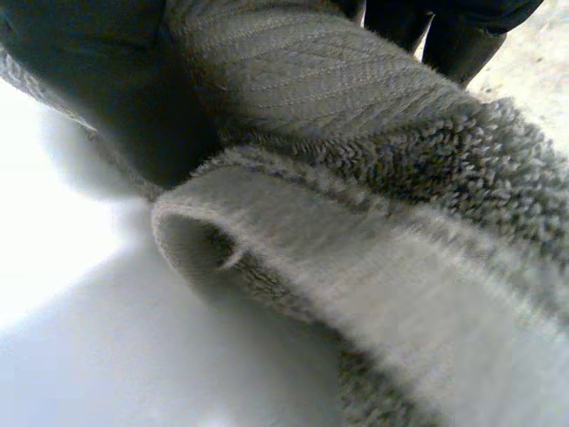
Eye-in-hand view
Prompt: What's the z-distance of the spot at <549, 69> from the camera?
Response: approx. 18.7 inches

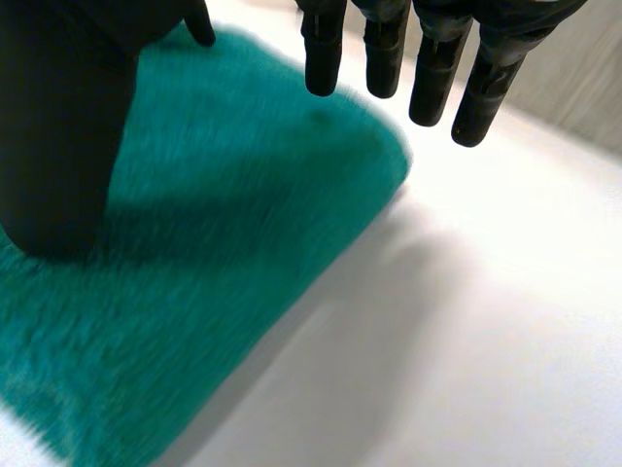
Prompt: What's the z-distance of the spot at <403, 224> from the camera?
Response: approx. 8.8 inches

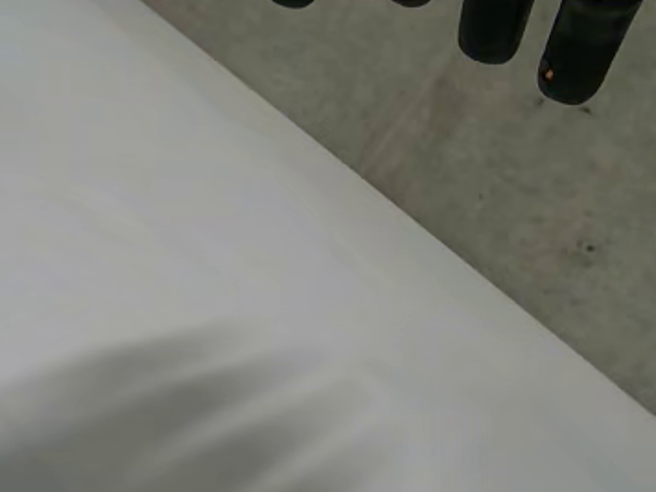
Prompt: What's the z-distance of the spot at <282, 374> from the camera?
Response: approx. 11.5 inches

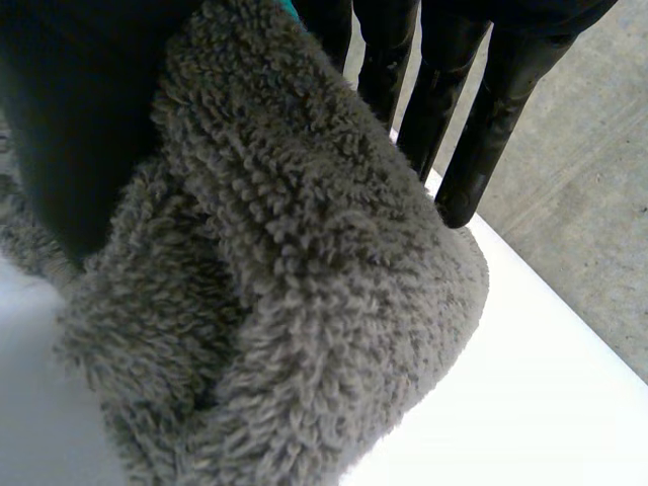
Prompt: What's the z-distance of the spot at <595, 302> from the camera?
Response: approx. 21.3 inches

